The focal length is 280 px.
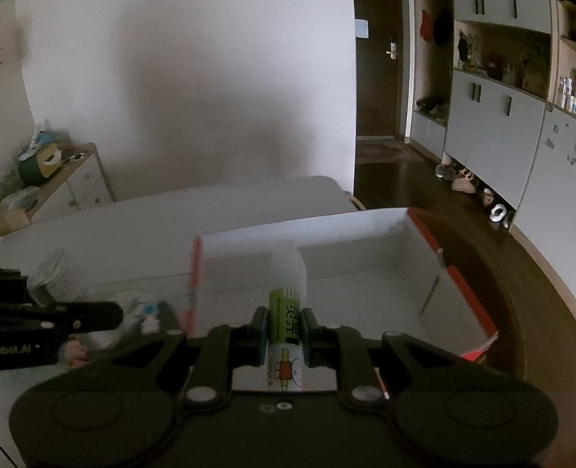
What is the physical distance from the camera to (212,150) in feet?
4.090

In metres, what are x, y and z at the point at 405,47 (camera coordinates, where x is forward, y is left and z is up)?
(2.236, -1.204, 1.933)

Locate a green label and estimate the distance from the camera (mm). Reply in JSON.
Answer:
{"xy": [286, 292], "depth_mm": 147}

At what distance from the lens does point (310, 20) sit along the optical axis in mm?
929

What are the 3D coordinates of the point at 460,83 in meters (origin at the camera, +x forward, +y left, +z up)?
(1.732, -1.410, 1.255)

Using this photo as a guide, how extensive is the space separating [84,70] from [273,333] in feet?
4.657

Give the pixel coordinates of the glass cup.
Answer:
(58, 274)

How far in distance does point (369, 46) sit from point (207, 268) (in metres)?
2.880

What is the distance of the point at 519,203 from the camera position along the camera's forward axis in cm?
142.6

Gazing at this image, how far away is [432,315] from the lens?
0.986ft

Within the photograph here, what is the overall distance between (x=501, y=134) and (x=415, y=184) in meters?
0.871

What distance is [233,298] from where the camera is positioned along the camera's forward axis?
1.247 ft

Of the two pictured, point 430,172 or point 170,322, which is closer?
point 170,322

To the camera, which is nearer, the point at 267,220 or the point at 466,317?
the point at 466,317

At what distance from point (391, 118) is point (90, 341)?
322.3 cm

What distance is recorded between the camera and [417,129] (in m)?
2.598

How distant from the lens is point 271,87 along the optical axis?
110.7cm

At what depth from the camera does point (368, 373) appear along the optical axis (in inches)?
2.55
